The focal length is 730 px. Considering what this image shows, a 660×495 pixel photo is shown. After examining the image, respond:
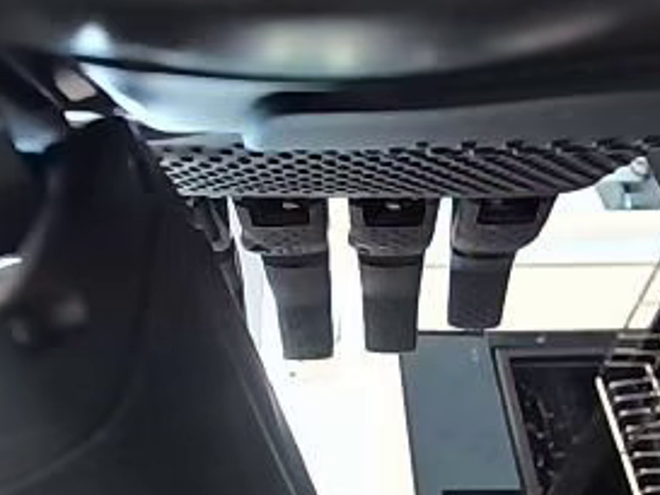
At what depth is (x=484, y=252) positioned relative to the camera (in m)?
0.15

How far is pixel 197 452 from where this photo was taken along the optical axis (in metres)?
0.06

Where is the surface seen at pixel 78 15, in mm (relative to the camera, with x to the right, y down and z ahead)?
(-16, -15, 50)

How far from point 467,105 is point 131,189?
27 millimetres

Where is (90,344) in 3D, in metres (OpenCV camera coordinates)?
(-0.016, 0.007, 0.050)

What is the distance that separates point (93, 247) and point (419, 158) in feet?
0.18

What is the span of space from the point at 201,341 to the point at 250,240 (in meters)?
0.10

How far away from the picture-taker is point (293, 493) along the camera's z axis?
0.07 meters

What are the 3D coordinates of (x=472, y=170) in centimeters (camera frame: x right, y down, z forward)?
(2.0, -1.0, 10.2)

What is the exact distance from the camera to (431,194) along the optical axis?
0.389 feet

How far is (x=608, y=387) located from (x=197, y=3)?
677 millimetres

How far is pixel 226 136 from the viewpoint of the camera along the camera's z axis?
0.301 ft

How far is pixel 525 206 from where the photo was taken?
0.460 feet

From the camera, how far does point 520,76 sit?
2.16 inches

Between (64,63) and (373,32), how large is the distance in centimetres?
2.2

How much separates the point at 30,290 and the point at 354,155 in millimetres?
53

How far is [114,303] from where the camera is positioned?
2.03 inches

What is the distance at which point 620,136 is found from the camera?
0.07 m
